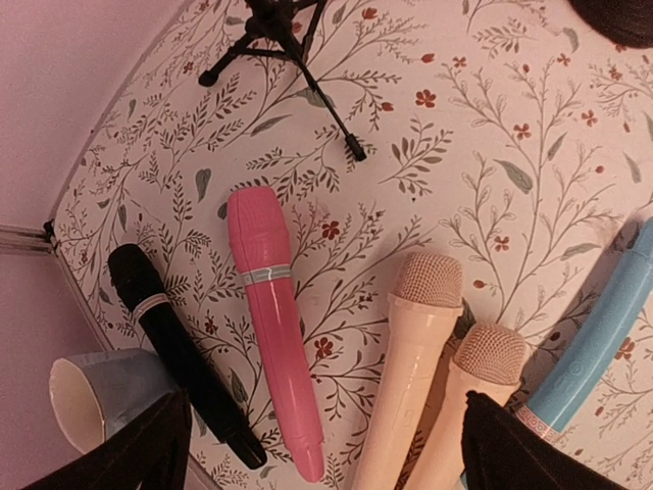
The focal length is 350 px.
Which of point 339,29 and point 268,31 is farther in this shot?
point 339,29

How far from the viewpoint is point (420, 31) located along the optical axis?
254 millimetres

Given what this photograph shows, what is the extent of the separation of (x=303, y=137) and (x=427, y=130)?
10.0cm

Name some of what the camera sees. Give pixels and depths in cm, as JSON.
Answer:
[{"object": "cup", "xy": [97, 393], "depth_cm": 19.5}, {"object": "pink microphone", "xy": [273, 316], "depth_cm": 23.9}]

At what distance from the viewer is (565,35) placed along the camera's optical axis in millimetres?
212

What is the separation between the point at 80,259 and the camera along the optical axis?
368 millimetres

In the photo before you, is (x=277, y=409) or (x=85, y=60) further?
(x=85, y=60)

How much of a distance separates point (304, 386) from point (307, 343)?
36 millimetres

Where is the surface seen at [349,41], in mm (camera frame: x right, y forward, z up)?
(23, 274, 177)

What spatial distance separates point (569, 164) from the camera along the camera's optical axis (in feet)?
0.691

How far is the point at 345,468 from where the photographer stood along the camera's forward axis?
0.803ft

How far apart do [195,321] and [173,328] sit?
0.026 m

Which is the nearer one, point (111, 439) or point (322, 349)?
point (111, 439)

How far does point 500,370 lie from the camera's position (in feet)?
0.582

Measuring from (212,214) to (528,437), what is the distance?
11.40 inches

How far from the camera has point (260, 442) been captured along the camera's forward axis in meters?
0.270

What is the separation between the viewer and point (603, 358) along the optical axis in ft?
0.546

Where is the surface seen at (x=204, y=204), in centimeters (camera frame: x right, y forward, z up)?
(-10.9, 30.6, 3.3)
